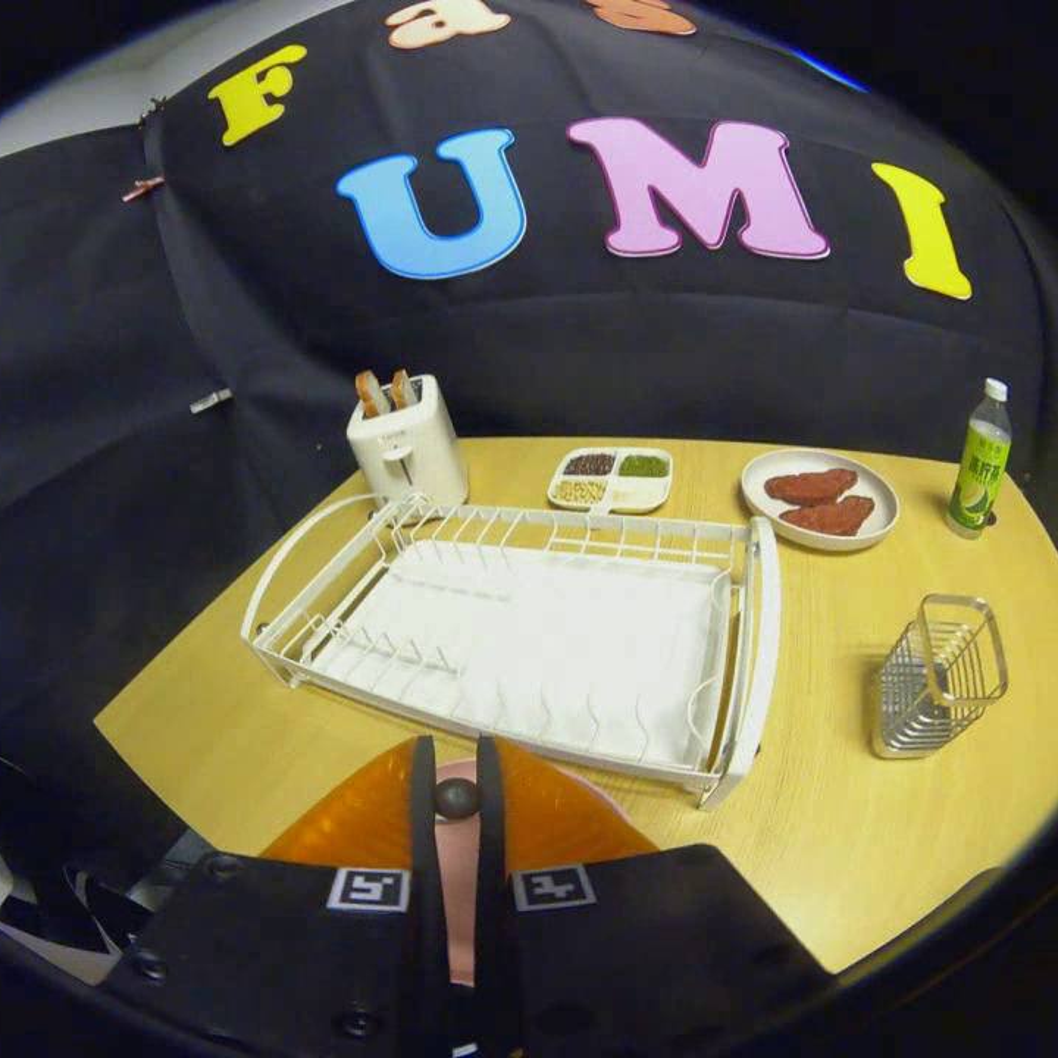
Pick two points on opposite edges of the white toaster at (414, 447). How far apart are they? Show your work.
Physical span ≈ 12.4 cm
Edges: (361, 467), (455, 432)
Span in pixels = √((455 - 361)² + (467 - 432)²) = 100 px
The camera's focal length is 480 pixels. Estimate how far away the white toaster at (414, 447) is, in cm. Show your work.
Depth = focal length × physical span / span in pixels = 480 × 12.4 / 100 = 59.5 cm
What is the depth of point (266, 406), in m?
0.962
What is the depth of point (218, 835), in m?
0.298
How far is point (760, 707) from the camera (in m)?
0.190
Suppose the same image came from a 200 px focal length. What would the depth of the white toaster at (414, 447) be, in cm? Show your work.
Depth = focal length × physical span / span in pixels = 200 × 12.4 / 100 = 24.8 cm
